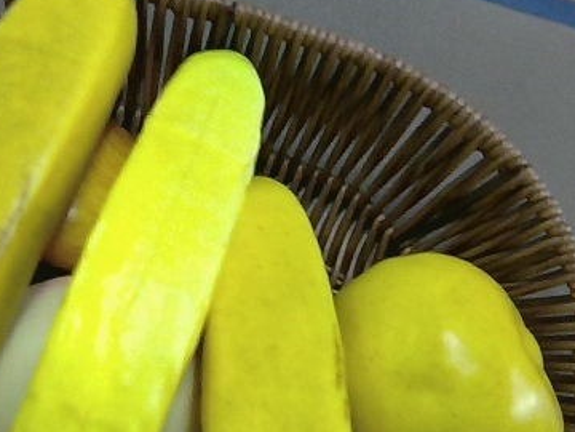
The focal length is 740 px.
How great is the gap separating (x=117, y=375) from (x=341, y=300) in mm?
91

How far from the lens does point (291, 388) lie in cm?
17.2

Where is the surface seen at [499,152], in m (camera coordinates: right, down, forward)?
(0.066, -0.020, 0.244)

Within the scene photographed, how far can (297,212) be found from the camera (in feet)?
0.676

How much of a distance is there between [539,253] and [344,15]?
0.379 ft

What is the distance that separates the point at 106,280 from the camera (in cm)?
16.2

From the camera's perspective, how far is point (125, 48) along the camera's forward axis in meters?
0.209

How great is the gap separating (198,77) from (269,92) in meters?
0.048

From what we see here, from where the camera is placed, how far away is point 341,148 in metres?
0.265

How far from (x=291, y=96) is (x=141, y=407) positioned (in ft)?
0.441

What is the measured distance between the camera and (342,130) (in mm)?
261

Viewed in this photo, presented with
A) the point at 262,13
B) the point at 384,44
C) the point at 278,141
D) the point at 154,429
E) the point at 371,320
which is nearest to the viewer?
the point at 154,429

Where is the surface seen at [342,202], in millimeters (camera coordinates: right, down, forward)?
(20, -5, 274)

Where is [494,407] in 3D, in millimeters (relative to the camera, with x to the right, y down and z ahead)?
(53, 50, 196)

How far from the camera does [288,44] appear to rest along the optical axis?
244 mm

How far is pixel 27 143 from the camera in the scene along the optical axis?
173 mm

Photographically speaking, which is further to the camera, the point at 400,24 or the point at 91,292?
the point at 400,24

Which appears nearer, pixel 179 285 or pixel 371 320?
pixel 179 285

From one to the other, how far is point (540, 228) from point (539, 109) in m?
0.068

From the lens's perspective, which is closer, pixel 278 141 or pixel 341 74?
pixel 341 74

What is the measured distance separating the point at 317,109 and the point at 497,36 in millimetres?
85

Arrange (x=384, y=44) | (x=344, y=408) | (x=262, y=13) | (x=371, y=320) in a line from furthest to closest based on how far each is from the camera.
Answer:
(x=384, y=44) > (x=262, y=13) > (x=371, y=320) > (x=344, y=408)

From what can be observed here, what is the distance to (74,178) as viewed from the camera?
7.52 inches
